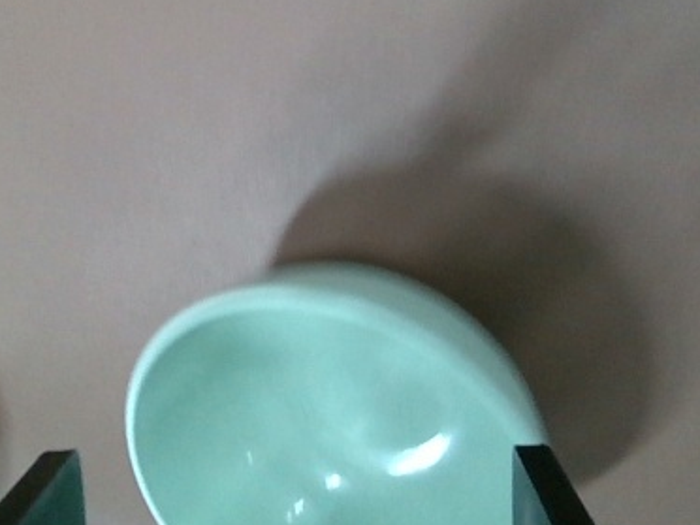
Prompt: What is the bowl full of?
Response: Nothing is visible in it; the part in view looks empty.

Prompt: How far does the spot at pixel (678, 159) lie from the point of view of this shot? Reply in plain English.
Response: By my estimate, the spot at pixel (678, 159) is 20.0 centimeters from the camera.

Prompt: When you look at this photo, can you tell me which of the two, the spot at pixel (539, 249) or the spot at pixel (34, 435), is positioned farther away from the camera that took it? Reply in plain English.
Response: Between the spot at pixel (539, 249) and the spot at pixel (34, 435), the more distant from the lens is the spot at pixel (34, 435).

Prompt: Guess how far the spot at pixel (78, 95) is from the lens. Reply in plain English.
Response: The estimated depth of the spot at pixel (78, 95) from the camera is 25.7 centimeters.

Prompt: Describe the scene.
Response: A shiny, pale green bowl is seen close up against a plain greyish-beige surface, with its lower part cut off by the edge of the photo. Dark gripper fingers show at the bottom left and bottom right. Soft shadows fall on the surface above and to the right of the bowl.

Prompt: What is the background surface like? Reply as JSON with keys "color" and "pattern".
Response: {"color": "greyish beige", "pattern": "plain"}

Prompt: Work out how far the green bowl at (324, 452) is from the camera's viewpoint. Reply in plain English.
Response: From the lens, the green bowl at (324, 452) is about 26.5 centimeters away.

